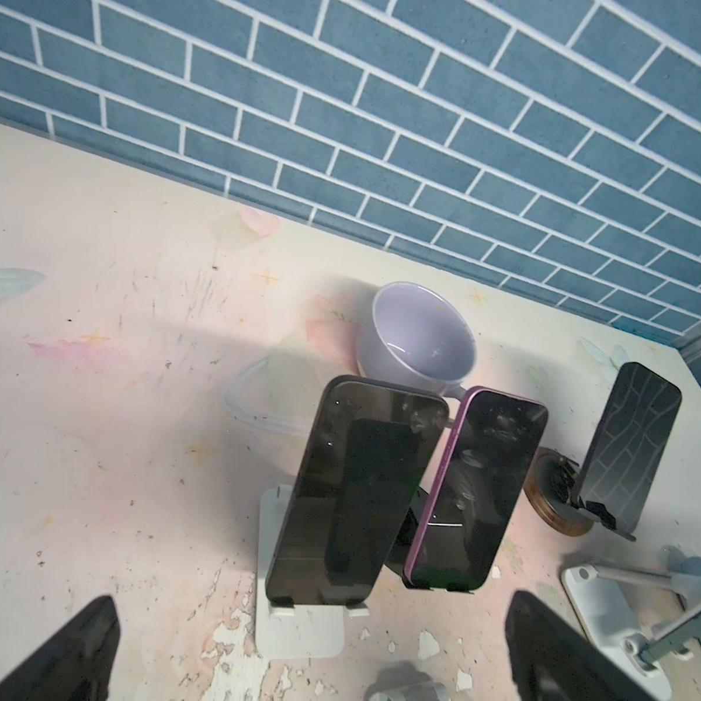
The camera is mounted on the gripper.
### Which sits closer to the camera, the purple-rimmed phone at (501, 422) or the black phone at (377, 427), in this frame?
The black phone

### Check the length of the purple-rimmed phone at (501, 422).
14 cm

